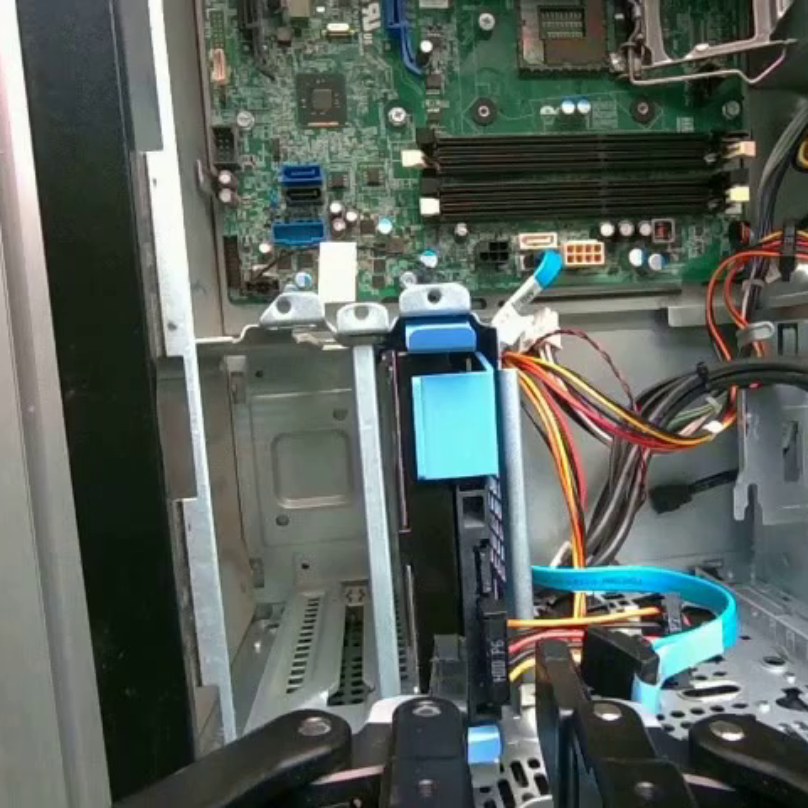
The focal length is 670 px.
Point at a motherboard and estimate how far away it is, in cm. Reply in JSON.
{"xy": [403, 143], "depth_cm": 29.3}
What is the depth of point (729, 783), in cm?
10.8
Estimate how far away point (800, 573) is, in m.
0.298
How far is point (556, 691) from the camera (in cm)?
12.3
